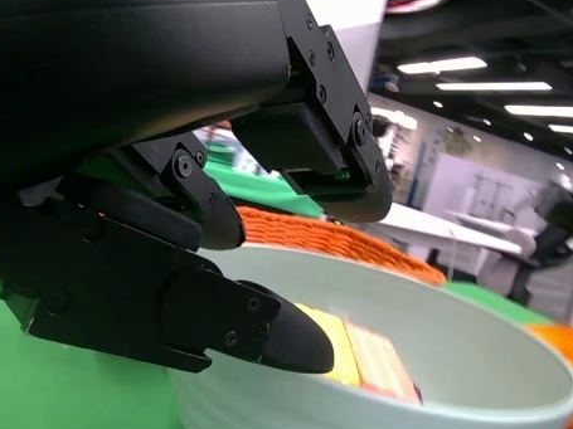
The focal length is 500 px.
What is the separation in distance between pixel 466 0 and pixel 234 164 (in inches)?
226.86

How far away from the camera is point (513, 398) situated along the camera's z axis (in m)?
0.251

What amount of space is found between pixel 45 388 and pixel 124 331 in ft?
0.751

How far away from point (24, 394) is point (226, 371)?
6.58 inches

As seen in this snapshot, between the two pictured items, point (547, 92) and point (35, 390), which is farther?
point (547, 92)

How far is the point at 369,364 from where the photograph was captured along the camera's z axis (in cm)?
26.6

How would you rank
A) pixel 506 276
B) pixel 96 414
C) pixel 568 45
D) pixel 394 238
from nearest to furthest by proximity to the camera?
pixel 96 414 < pixel 394 238 < pixel 506 276 < pixel 568 45

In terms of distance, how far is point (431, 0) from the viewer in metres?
5.759

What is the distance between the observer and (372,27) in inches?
55.27

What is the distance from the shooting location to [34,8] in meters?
0.056

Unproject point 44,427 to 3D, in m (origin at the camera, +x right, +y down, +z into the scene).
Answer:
(-0.120, 0.105, 0.243)

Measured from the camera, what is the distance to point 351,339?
28.7 centimetres

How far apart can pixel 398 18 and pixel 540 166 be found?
9.098 ft

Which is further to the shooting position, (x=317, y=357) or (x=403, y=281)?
(x=403, y=281)

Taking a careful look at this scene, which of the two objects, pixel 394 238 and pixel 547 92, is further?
pixel 547 92

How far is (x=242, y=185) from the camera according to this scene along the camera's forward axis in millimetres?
1027

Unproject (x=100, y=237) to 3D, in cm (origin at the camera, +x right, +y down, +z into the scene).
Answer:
(-3.2, 0.4, 8.4)

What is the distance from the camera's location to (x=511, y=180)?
21.446 feet

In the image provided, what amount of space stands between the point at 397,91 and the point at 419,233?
18.274 feet

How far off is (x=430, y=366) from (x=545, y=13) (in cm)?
614.1

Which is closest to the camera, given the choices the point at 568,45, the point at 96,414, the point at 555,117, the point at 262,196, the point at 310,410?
the point at 310,410

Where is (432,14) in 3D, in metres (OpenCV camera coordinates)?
(1.798, -2.460, 6.016)

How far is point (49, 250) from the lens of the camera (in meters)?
0.078
